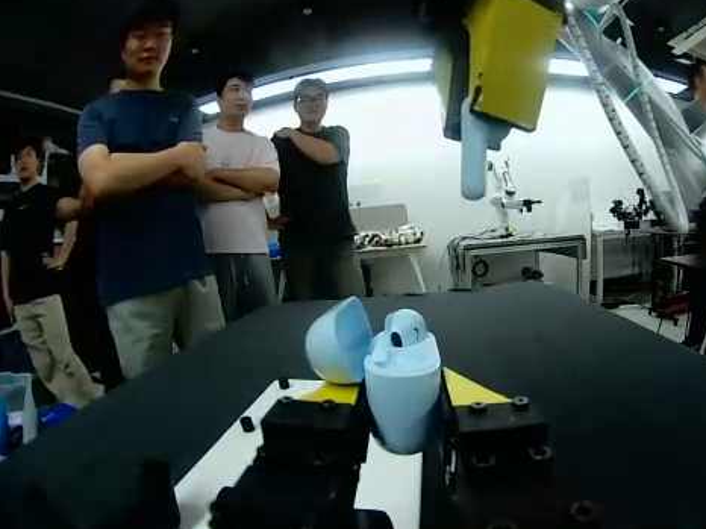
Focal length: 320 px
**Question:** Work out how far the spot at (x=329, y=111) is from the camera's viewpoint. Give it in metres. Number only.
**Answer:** 3.19

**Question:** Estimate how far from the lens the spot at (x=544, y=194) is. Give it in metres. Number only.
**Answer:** 2.65

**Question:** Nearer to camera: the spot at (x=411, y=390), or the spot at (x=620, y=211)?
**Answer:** spot at (x=411, y=390)

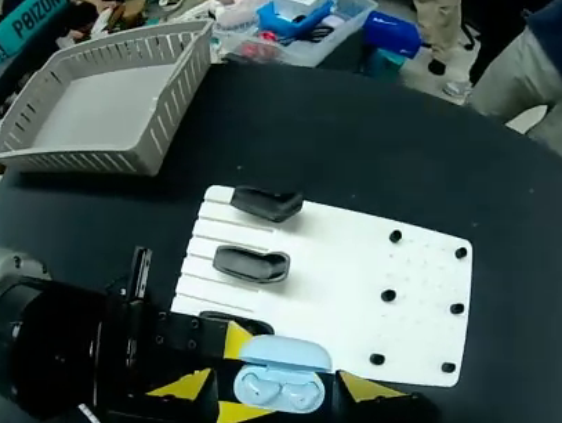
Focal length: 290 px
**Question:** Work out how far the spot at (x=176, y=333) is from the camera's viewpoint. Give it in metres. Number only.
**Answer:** 0.15

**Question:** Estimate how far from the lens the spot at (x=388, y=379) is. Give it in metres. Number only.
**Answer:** 0.22

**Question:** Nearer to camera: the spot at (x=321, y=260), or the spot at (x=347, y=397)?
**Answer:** spot at (x=347, y=397)

